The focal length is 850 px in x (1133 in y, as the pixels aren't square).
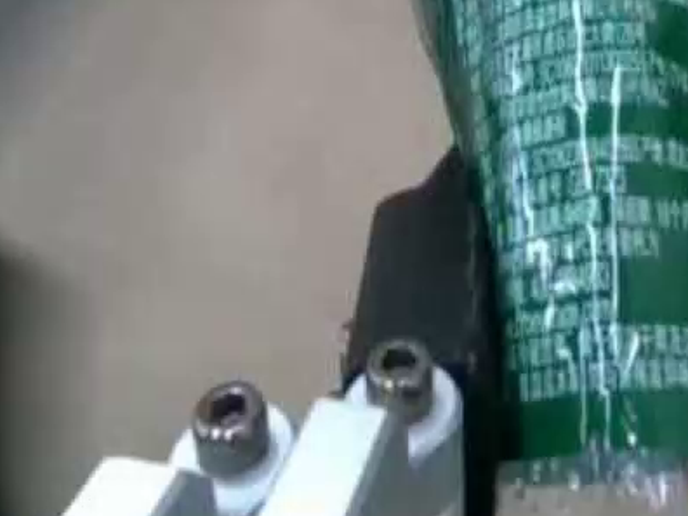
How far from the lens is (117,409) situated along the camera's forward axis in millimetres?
634

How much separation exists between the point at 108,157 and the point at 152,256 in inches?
5.03

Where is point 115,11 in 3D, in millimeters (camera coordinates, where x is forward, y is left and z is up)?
(921, 232, 194)

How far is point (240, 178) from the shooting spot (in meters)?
0.702

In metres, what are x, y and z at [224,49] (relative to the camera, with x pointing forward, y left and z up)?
(0.801, 0.105, 0.145)

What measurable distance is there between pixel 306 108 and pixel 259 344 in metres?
0.176

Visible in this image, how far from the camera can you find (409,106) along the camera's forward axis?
0.655 metres

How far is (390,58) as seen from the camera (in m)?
0.693

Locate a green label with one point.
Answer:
[581,143]

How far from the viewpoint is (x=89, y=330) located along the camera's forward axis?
2.262 ft

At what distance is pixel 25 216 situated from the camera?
2.639 ft

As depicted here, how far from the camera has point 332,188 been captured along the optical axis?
64.7 centimetres

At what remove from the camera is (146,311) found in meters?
0.671
